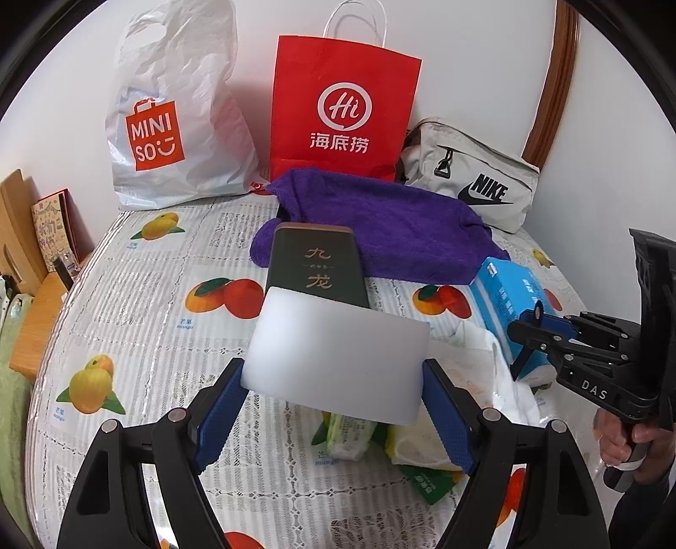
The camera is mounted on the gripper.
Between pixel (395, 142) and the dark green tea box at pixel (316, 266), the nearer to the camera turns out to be the dark green tea box at pixel (316, 266).
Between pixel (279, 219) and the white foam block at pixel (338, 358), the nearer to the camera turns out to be the white foam block at pixel (338, 358).
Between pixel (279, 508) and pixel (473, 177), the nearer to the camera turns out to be pixel (279, 508).
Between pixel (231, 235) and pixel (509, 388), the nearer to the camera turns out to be pixel (509, 388).
